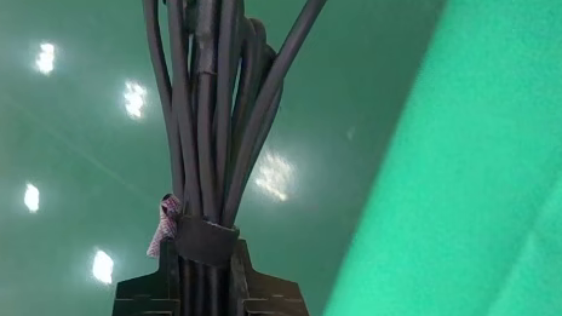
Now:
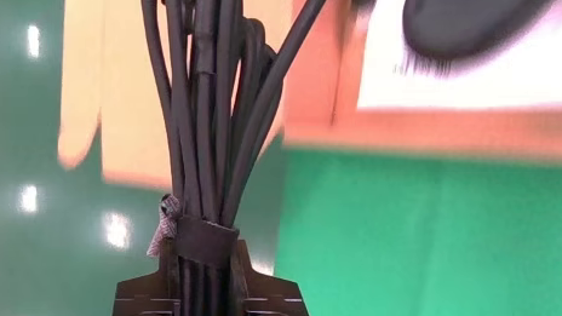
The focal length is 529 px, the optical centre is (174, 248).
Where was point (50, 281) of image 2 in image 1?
[142, 62]
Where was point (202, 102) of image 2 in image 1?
moved
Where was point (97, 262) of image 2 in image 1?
hidden
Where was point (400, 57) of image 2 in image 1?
out of view
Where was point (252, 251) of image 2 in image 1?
[411, 7]
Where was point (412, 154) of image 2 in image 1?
out of view
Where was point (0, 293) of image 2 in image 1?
[76, 82]
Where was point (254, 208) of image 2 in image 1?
out of view
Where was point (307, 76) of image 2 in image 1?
out of view
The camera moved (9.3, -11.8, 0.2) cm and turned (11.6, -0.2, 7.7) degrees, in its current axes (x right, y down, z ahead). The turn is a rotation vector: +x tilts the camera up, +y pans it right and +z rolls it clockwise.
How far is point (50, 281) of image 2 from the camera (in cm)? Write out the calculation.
Match in image 1: (142, 62)
Lens distortion: small
Corrected for the turn = (142, 62) rotated by (-11.6, 0.2, -7.7) degrees = (129, 181)
Shift in y = 181 - 281 = -100 px
Pixels from centre = 181 - 248 = -67 px
Depth = (focal length * move down - pixels from centre * move ahead) / shift = (529 * (-11.8) - (-67) * 0.2) / (-100) = (-6242.2 - (-13.4)) / (-100) = -6228.8 / (-100) = 62.3 cm
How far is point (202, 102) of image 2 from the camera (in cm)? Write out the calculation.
Match in image 1: it moved, so can't triangulate
Depth by eye ≈ 14.1 cm
